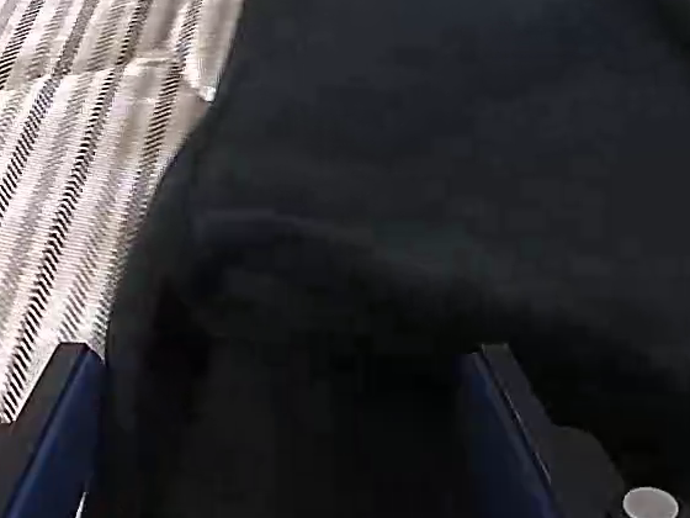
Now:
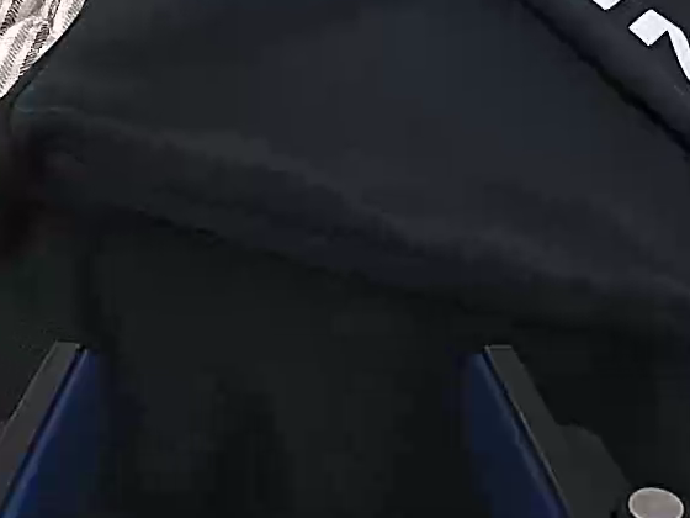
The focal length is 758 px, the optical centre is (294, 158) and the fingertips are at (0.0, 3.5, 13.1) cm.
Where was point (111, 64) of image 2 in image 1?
[304, 144]
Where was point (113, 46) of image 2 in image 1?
[299, 114]
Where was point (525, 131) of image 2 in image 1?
out of view
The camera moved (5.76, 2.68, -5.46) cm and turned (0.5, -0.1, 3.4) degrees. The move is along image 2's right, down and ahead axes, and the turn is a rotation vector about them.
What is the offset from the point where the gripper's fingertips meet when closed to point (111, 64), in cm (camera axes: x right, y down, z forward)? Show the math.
Same point in image 1: (304, 144)
Lens distortion: small
With the camera's turn undone = (304, 144) rotated by (-0.5, 0.1, -3.4) degrees = (305, 150)
Shift in x = 305 - 111 = 194 px
Pixels from centre = 305 - 294 = 11 px
Depth = (focal length * move right - pixels from centre * move ahead) / shift = (758 * 5.76 - 11 * (-5.46)) / 194 = (4366.08 - (-60.06)) / 194 = 4426.14 / 194 = 22.8 cm
Right of the camera = (x - centre x) * depth / focal length = (111 - 294) * 22.8 / 758 = -5.5 cm
Down from the camera = (y - centre y) * depth / focal length = (64 - 158) * 22.8 / 758 = -2.8 cm
From the fingertips = (right, down, depth) - fingertips = (-5.5, -2.8, 22.8) - (0.0, 3.5, 13.1) = (-5.5, -6.3, 9.7) cm
Would closing now pinch that exact spot? no
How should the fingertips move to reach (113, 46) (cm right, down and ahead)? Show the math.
Same point in image 1: (299, 114)
Lens distortion: small
With the camera's turn undone = (299, 114) rotated by (-0.5, 0.1, -3.4) degrees = (298, 120)
Shift in x = 298 - 113 = 185 px
Pixels from centre = 298 - 294 = 4 px
Depth = (focal length * move right - pixels from centre * move ahead) / shift = (758 * 5.76 - 4 * (-5.46)) / 185 = (4366.08 - (-21.84)) / 185 = 4387.92 / 185 = 23.7 cm
Right of the camera ≈ -5.8 cm
Down from the camera ≈ -3.6 cm
From the fingertips = (right, down, depth) - fingertips = (-5.8, -3.6, 23.7) - (0.0, 3.5, 13.1) = (-5.8, -7.1, 10.6) cm
Would closing now pinch that exact spot? no
